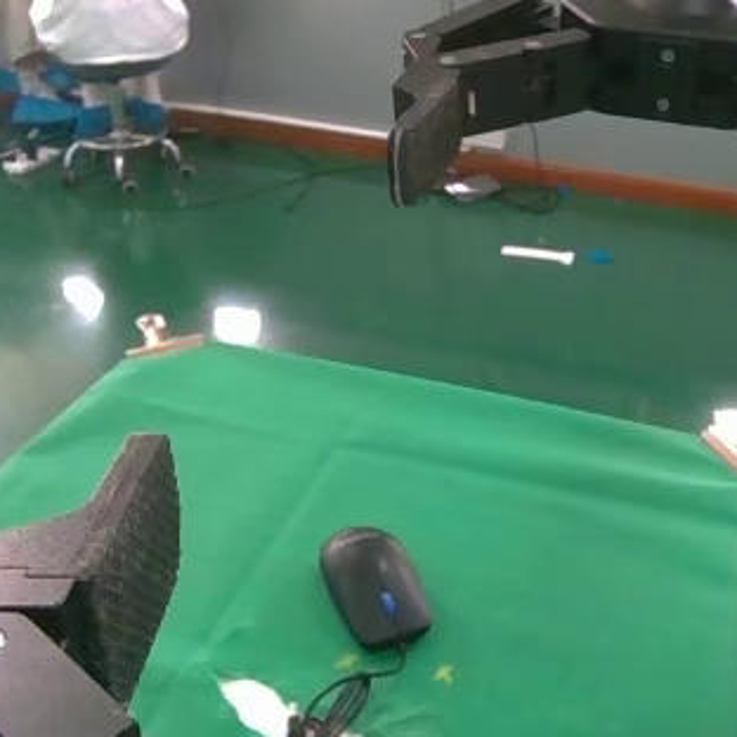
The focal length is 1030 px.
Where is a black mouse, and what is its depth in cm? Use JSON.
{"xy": [379, 584], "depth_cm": 67.0}
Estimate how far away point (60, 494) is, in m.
0.78
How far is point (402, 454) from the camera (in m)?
0.84
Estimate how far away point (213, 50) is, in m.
3.64
